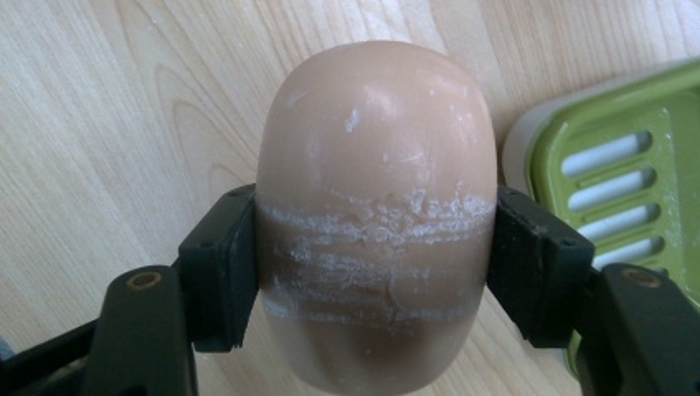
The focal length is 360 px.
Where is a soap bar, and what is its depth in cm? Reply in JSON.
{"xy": [375, 192], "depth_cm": 7.2}
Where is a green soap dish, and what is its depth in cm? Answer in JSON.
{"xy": [601, 152], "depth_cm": 15.9}
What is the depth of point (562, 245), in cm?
6.9
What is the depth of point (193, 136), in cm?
15.1
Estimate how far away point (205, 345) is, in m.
0.073
